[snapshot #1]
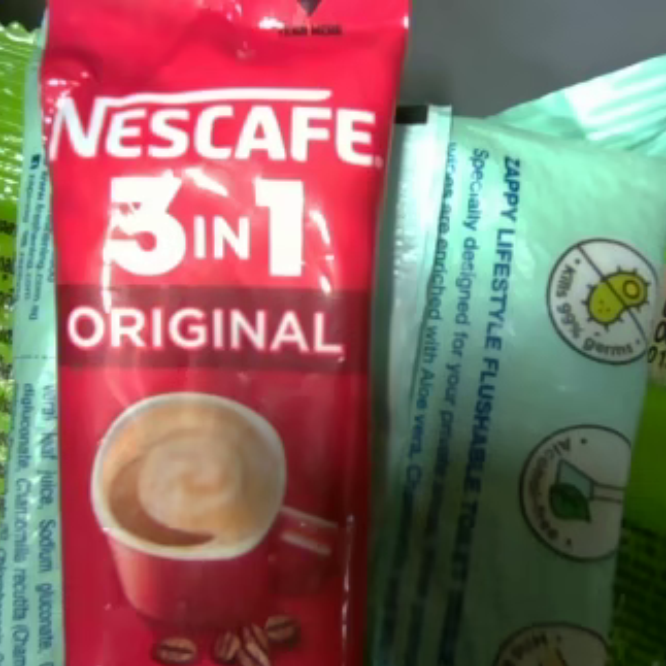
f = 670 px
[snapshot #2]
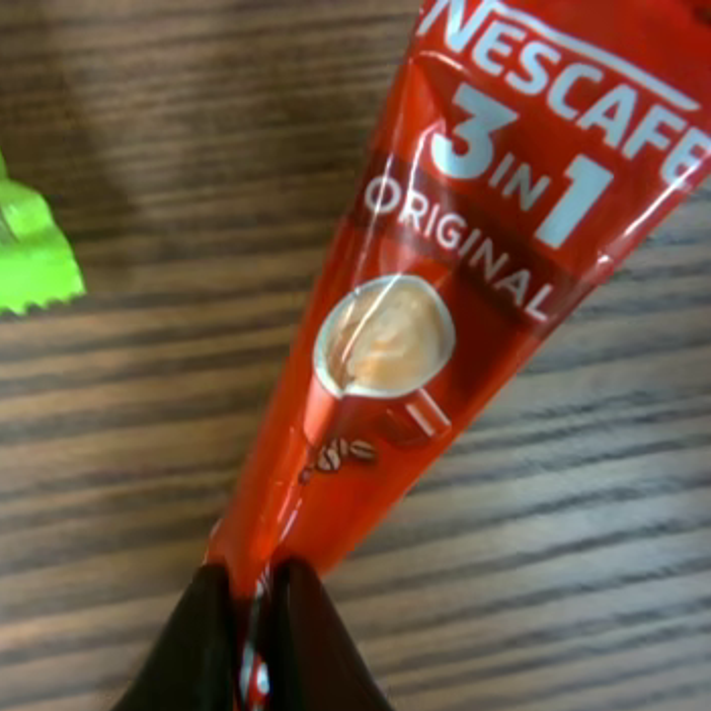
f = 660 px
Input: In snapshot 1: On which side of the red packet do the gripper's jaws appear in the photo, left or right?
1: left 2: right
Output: 2: right
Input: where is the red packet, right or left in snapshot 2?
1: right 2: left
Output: 1: right
